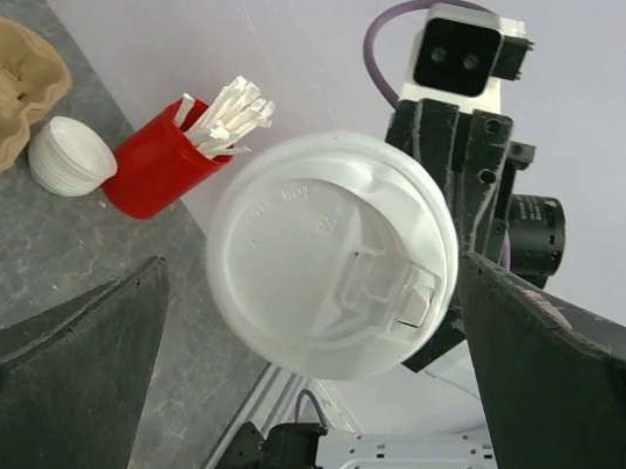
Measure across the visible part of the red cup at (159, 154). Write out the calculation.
Real size: about 9.6 cm
Edges: (142, 129), (186, 191)
Apparent size = sqrt((186 - 142)^2 + (191 - 129)^2) = 76 px
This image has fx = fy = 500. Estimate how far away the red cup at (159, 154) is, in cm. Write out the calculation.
Depth = focal length * real size / apparent size = 500 * 9.6 / 76 = 63.2 cm
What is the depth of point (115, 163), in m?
0.63
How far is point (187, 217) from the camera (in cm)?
78.7
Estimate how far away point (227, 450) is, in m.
0.62
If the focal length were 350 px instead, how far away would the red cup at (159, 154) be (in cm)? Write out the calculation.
Depth = focal length * real size / apparent size = 350 * 9.6 / 76 = 44.2 cm
